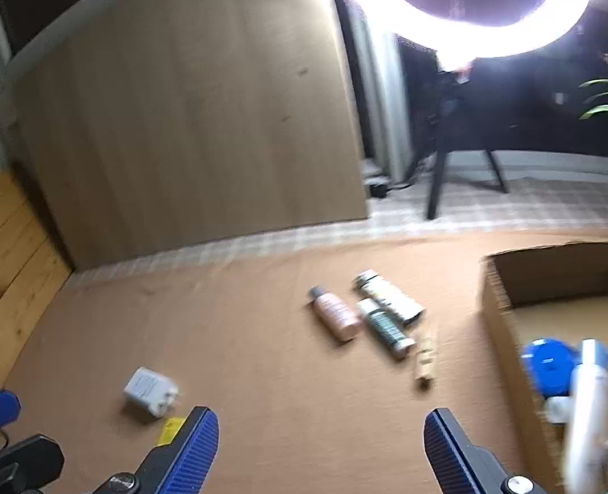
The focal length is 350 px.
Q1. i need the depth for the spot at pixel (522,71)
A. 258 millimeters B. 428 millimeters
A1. B.

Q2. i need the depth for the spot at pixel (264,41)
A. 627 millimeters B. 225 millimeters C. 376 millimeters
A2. C.

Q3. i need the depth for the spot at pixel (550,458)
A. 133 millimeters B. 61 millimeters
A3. A.

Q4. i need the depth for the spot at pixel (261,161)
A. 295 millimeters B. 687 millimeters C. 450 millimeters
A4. C.

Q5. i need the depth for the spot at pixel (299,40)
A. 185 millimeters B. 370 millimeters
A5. B.

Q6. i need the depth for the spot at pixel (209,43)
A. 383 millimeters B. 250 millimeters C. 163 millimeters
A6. A.

